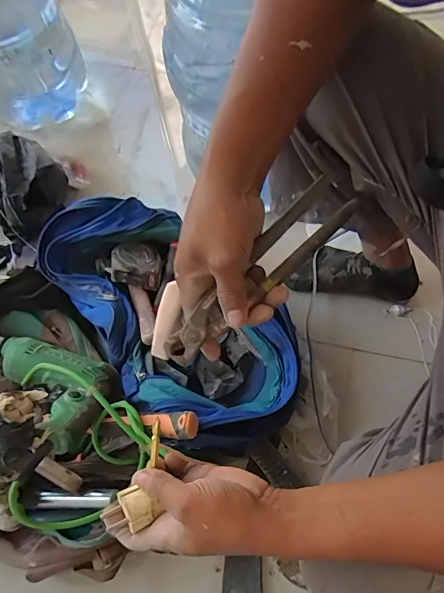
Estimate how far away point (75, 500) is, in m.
0.538
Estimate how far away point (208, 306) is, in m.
0.364
